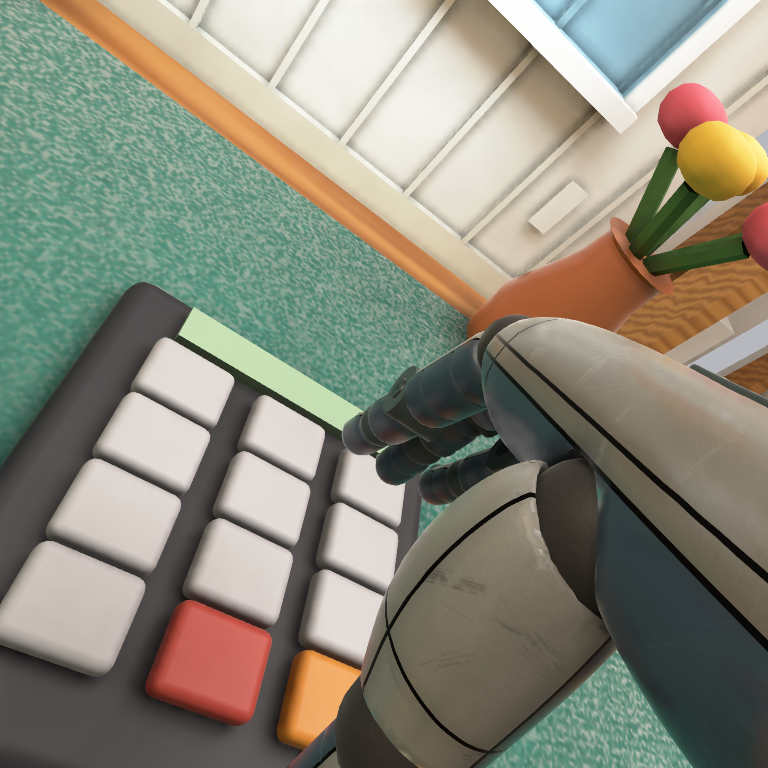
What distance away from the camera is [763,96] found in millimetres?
1832

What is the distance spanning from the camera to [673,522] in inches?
2.57

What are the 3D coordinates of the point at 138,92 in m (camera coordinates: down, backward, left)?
(-0.218, -0.459, 0.184)

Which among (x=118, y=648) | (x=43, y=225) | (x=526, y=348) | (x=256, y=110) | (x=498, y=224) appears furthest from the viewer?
(x=498, y=224)

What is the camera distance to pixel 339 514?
32.7cm

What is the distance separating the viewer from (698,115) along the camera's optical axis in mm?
434

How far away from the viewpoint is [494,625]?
0.259ft

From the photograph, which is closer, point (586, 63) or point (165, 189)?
point (165, 189)

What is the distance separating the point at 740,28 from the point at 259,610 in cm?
210.1

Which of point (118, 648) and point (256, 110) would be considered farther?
point (256, 110)

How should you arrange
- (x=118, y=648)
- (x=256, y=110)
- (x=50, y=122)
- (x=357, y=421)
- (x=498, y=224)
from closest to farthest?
(x=357, y=421) → (x=118, y=648) → (x=50, y=122) → (x=256, y=110) → (x=498, y=224)

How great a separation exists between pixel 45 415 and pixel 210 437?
76 millimetres

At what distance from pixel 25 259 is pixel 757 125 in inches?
86.10

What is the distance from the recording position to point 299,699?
0.261 m

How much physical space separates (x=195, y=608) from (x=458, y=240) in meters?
2.136

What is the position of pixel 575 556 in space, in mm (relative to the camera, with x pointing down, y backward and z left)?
(22, -77, -24)

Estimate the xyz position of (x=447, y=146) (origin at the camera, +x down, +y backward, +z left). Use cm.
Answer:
(-78.6, -203.0, -21.0)

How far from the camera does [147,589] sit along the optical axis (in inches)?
10.19

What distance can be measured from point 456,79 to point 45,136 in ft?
5.829

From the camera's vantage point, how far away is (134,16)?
1.867 metres

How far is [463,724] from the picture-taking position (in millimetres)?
83

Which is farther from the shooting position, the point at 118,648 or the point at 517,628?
the point at 118,648

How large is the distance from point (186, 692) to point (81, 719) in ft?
0.119
